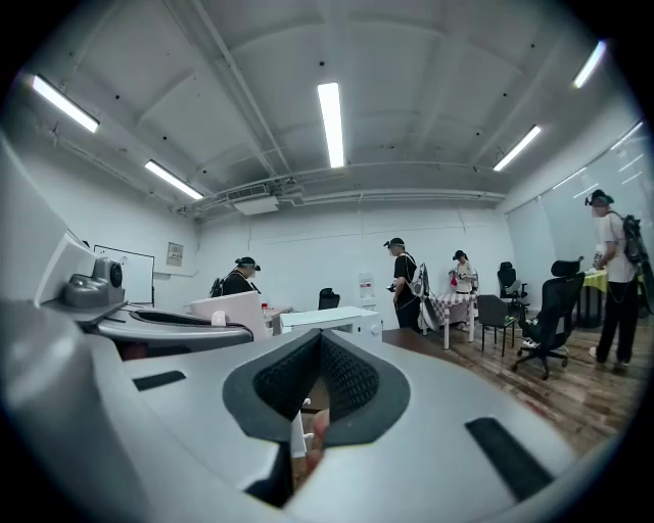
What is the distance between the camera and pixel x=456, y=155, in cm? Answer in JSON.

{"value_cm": 251}

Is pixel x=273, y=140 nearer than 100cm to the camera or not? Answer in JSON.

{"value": false}

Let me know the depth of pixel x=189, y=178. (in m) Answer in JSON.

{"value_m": 2.14}

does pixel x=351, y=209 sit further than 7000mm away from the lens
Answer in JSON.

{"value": false}

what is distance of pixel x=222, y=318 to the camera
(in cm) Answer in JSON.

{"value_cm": 13}

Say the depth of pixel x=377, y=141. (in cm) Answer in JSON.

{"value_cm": 246}

